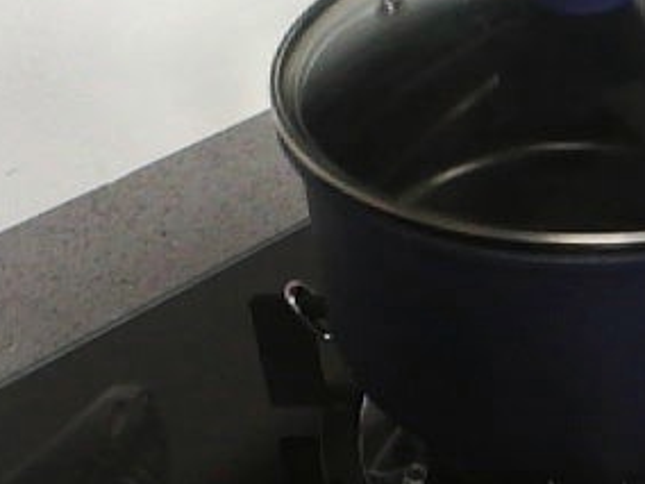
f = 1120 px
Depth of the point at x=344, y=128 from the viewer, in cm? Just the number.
28.6
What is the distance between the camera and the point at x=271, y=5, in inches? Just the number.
21.7
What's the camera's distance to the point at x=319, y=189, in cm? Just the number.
27.5
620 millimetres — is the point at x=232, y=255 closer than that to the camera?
Yes
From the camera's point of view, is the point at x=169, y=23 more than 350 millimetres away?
Yes
